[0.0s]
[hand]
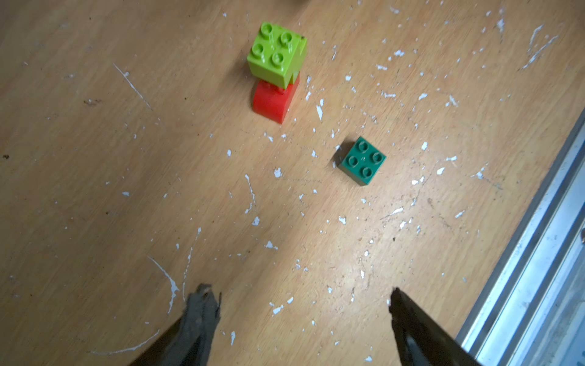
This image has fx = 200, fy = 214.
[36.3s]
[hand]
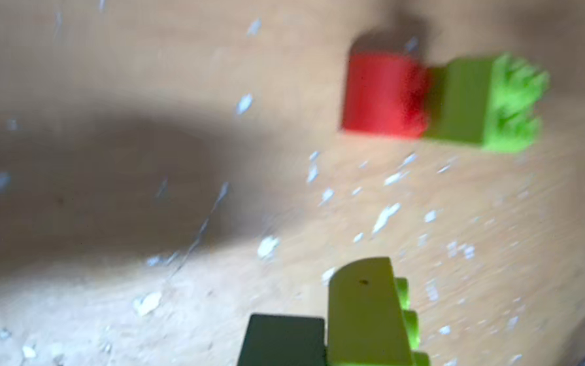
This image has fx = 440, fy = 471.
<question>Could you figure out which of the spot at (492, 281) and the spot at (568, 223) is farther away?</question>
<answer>The spot at (568, 223).</answer>
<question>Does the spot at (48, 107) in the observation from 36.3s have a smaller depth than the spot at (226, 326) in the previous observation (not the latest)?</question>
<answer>Yes.</answer>
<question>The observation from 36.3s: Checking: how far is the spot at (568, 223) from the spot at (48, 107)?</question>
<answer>46.9 centimeters.</answer>
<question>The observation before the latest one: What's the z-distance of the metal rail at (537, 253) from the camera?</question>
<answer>21.0 centimeters.</answer>
